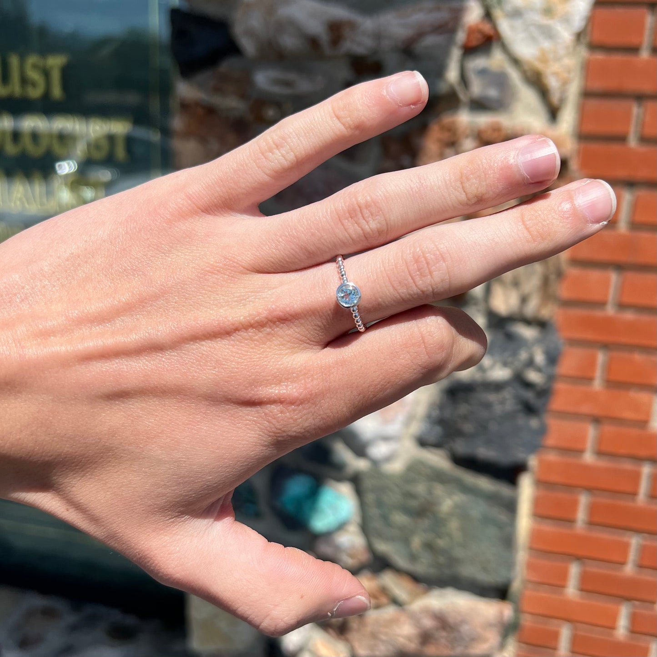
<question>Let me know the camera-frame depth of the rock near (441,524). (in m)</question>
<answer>1.750 metres</answer>
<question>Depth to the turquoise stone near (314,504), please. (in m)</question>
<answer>1.826 metres</answer>
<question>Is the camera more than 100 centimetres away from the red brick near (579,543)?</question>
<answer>yes</answer>
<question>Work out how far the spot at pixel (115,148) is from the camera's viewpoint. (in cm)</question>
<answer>187.0 centimetres</answer>
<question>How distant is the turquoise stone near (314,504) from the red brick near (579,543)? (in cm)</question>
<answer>50.4 centimetres</answer>
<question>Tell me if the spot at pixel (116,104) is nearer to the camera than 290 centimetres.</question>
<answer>yes</answer>
